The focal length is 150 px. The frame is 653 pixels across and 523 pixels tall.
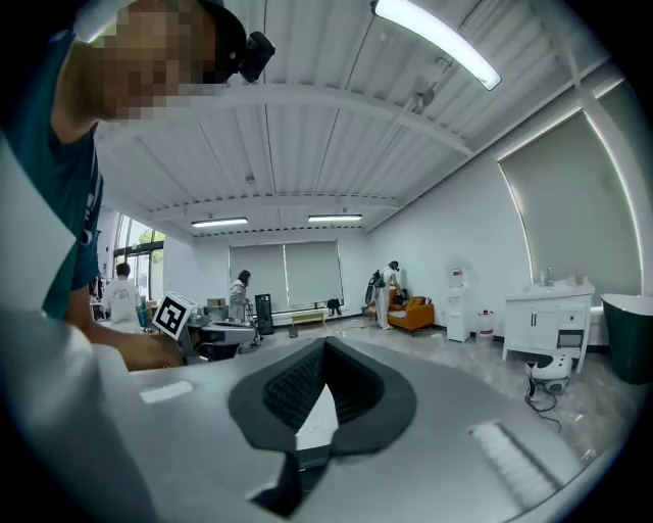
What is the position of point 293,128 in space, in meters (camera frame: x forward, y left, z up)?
(1.485, 0.384, 1.577)

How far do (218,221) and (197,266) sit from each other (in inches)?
104.19

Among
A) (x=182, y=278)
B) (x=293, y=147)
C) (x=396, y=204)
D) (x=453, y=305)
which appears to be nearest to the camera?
(x=293, y=147)

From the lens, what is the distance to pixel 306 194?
2.993 m

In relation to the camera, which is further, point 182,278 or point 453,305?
point 182,278

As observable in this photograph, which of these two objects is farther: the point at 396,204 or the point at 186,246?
the point at 186,246

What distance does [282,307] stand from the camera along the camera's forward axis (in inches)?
188.11

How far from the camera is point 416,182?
277.8 centimetres

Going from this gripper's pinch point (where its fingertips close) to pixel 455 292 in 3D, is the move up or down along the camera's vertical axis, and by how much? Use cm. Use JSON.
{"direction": "down", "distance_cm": 47.9}

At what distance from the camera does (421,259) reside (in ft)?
10.502

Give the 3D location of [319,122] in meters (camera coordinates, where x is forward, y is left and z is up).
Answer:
(1.443, 0.068, 1.617)

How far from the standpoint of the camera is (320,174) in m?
2.428

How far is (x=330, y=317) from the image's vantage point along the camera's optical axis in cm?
482.1

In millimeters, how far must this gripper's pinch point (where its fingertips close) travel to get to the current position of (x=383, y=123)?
2336

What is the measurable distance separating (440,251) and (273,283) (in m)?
4.612

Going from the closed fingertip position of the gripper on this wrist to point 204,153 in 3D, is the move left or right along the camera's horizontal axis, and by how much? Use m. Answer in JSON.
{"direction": "left", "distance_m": 1.625}

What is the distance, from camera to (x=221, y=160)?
5.692ft

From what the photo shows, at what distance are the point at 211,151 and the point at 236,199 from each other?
1271 mm

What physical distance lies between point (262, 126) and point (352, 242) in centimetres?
444.3

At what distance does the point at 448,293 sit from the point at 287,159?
338.6 cm

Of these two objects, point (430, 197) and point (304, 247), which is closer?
point (430, 197)

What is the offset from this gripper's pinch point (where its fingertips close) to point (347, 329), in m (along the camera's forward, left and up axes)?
(3.718, -0.575, -1.743)

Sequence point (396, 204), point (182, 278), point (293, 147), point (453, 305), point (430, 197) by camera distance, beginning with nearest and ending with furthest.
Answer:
1. point (293, 147)
2. point (453, 305)
3. point (430, 197)
4. point (396, 204)
5. point (182, 278)

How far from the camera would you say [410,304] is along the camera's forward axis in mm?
3252

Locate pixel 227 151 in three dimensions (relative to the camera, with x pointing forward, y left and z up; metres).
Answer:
(1.610, 1.325, 1.466)

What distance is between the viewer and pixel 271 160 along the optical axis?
196.8cm

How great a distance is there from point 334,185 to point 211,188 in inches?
89.20
